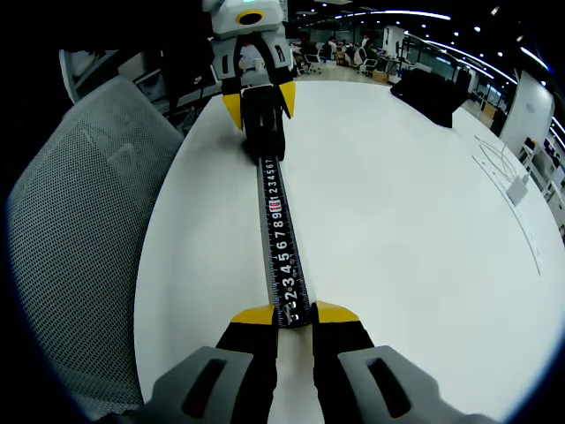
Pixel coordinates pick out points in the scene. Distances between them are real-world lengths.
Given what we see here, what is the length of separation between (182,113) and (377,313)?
1.679 metres

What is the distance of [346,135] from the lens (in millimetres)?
256

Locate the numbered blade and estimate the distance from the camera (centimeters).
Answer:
(278, 222), 16.0 centimeters

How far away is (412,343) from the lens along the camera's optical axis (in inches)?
3.76

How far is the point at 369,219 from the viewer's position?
16.6 centimetres

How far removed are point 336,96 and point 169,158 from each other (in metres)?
0.392

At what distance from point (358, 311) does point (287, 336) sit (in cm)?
5.4

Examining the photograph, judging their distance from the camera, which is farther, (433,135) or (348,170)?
(433,135)

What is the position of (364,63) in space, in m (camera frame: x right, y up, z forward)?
(1.751, 3.627, 3.046)

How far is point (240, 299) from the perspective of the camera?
0.425 feet

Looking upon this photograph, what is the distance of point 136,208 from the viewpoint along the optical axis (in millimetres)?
192

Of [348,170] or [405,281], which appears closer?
[405,281]

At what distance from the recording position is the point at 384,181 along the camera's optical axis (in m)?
0.195

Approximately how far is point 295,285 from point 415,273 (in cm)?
10.4

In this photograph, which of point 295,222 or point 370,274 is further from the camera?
point 295,222

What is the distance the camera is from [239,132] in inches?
11.00

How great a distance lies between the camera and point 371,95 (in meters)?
0.397

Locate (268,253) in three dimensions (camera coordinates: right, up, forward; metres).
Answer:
(-0.016, -0.029, 0.144)
